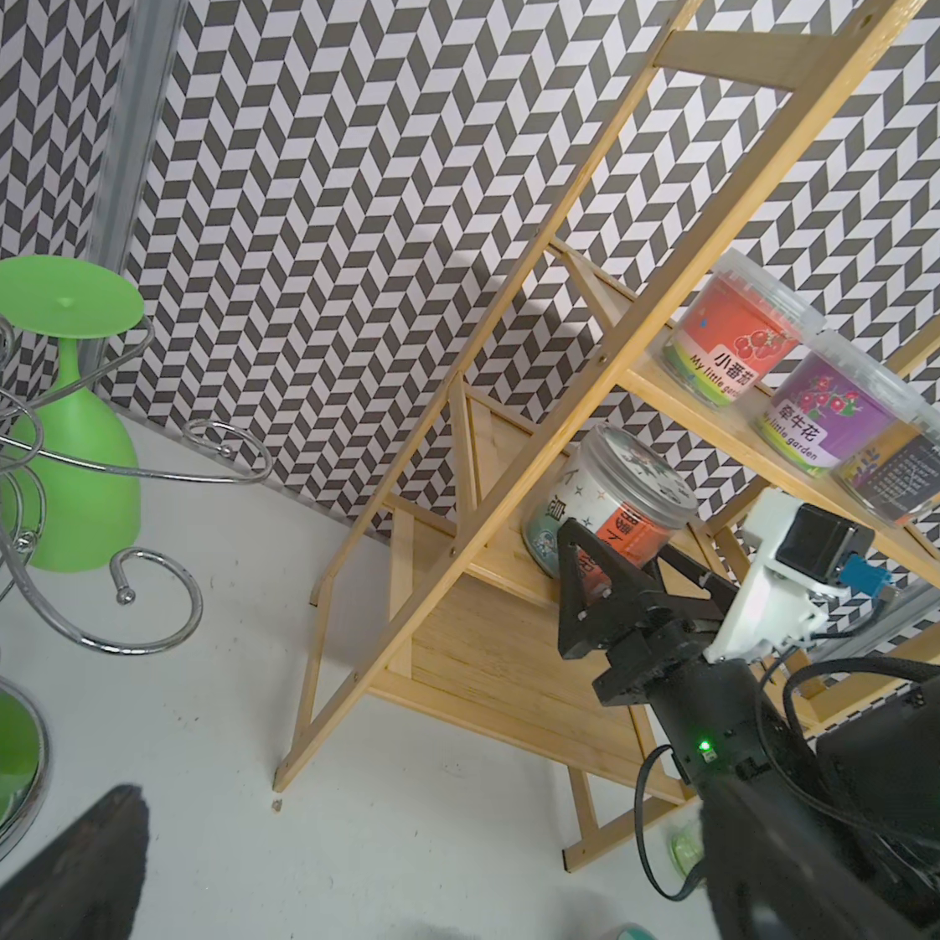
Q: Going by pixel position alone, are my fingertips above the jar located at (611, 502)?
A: no
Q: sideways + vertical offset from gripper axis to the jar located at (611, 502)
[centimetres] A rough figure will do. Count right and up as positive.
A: 13, -8
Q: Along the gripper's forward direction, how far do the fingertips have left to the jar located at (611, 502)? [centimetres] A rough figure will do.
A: 25
